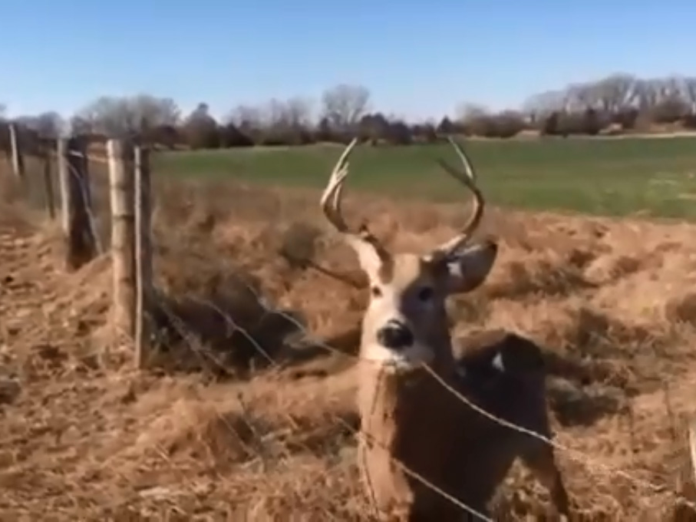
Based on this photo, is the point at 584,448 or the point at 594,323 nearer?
the point at 584,448

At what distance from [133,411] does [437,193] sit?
19204 mm

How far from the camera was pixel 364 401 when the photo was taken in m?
4.80

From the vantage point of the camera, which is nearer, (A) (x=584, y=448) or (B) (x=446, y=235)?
(A) (x=584, y=448)

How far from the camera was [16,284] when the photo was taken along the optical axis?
34.4ft

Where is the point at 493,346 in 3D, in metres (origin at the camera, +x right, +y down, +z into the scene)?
(0.68, 0.40, 5.72)

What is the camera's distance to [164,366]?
317 inches

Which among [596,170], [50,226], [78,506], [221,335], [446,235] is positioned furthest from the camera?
[596,170]

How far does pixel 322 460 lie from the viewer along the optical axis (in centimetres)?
626

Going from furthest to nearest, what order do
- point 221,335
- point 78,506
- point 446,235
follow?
point 446,235 → point 221,335 → point 78,506

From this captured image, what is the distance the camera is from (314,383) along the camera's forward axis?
789 centimetres

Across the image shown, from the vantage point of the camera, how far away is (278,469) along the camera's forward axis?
6.13 meters

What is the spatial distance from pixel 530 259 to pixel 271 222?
3.56 m

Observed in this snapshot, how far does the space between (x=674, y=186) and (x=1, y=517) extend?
2978 centimetres

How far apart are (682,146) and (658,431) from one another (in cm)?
4445

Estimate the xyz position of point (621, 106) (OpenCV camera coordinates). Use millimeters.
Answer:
(8309, -4703, 37436)

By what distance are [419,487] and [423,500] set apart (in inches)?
2.0

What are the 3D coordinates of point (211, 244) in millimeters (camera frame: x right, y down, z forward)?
(-1436, -173, 12973)

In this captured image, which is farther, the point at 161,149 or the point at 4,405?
the point at 161,149

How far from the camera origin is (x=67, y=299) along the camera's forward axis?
9564 mm

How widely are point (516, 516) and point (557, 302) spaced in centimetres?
656

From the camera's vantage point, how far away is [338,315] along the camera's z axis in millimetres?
10024

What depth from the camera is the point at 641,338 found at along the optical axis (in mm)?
10153
